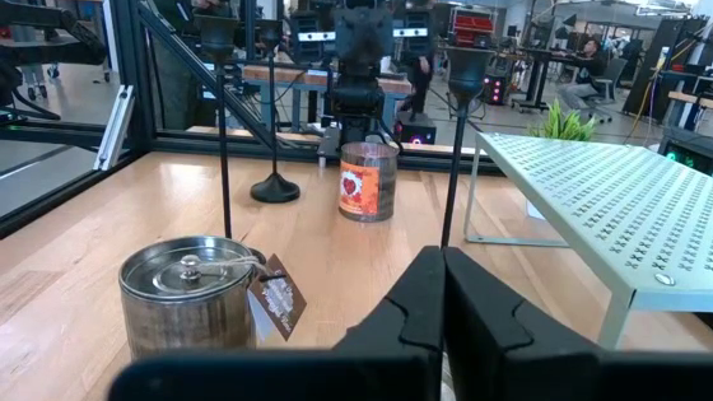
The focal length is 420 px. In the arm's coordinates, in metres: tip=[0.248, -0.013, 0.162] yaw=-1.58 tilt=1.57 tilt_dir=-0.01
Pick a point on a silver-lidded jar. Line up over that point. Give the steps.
Silver-lidded jar: at (185, 304)
Going straight down, the gripper lands: below the image
Offset right in the image ≈ -0.125 m
Offset up in the image ≈ 0.098 m
Image right, in the arm's axes = (cos(yaw), sin(yaw)) = (cos(-1.58), sin(-1.58)) = (-0.009, -1.000)
Image up, in the arm's axes = (-sin(yaw), cos(yaw)) = (1.000, -0.009)
Move = offset right × image right + offset up × image up = -0.125 × (-0.009, -1.000) + 0.098 × (1.000, -0.009) = (0.099, 0.124) m
Target = tip + move = (0.248, -0.013) + (0.099, 0.124) = (0.347, 0.111) m
Length of the move = √(0.099² + 0.124²) = 0.159 m
Already lined up (within 0.02 m)? 0.159 ≥ 0.02, so no
